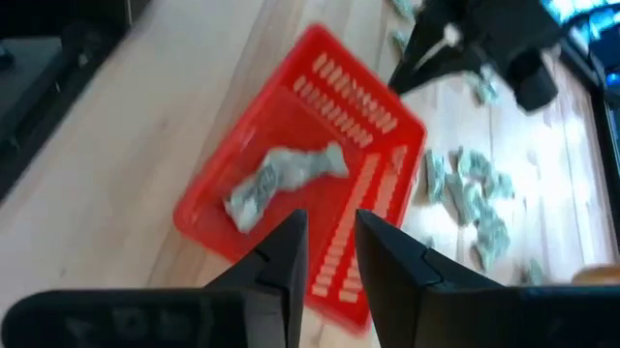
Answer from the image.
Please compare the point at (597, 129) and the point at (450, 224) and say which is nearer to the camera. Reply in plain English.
Of the point at (597, 129) and the point at (450, 224), the one in front from the camera's view is the point at (450, 224).
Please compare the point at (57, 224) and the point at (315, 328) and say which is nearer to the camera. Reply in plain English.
Of the point at (57, 224) and the point at (315, 328), the one in front from the camera's view is the point at (57, 224).
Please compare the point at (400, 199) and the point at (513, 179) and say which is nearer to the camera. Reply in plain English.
Of the point at (400, 199) and the point at (513, 179), the one in front from the camera's view is the point at (400, 199).
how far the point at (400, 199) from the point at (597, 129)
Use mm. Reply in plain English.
A straight line from the point at (400, 199) to the point at (597, 129) would be 662mm long.
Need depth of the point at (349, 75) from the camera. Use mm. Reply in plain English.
The depth of the point at (349, 75) is 217mm.
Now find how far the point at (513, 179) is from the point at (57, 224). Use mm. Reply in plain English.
As the crow flies, the point at (57, 224) to the point at (513, 179) is 448mm.
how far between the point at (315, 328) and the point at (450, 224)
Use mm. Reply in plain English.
Straight-line distance, the point at (315, 328) to the point at (450, 224): 175mm.
